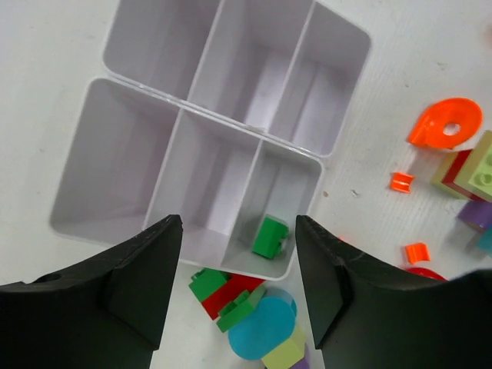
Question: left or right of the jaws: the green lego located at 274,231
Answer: Right.

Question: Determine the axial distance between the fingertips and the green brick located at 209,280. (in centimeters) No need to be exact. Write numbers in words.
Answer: Two centimetres.

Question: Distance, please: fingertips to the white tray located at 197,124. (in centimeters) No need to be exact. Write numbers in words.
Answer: Nine centimetres.

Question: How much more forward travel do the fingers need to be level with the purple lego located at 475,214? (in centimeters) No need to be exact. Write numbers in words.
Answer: Six centimetres.

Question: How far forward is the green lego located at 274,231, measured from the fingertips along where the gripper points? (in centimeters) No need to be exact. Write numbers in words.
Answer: Five centimetres.

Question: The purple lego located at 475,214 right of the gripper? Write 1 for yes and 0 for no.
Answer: 1

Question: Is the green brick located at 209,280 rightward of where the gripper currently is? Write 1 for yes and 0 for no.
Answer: 0

